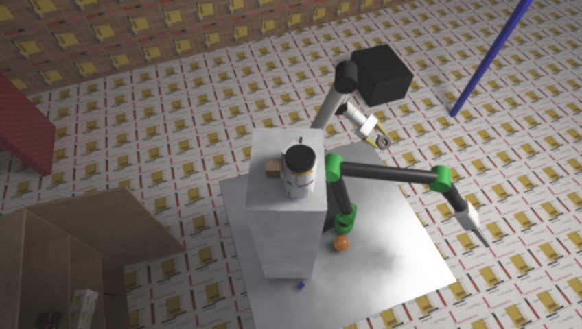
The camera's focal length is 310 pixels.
**Question:** Which has the larger depth value, the jar located at (299,171) or the cube located at (274,168)?
**Answer:** The cube.

**Question:** How much greater is the camera distance to the spot at (148,208) than to the spot at (341,222) (metres)?
**Answer:** The gap is 1.03m.

**Question:** Tell me the distance from the viewpoint to the spot at (305,319). (in metres)
**Answer:** About 1.11m.

**Question:** Give the depth of the spot at (390,128) relative to the camera. (in metres)
**Answer:** I'd say 2.65m.

**Question:** Need depth of the spot at (167,250) from the camera. (in metres)
**Answer:** 1.98m, roughly.

**Question:** What's the additional depth of the spot at (510,303) compared with the spot at (348,92) (metres)?
**Answer:** Around 0.90m deeper.

**Question:** Report the point-to-point distance between the spot at (167,250) and the jar located at (299,171). (in metres)
**Answer:** I get 1.71m.

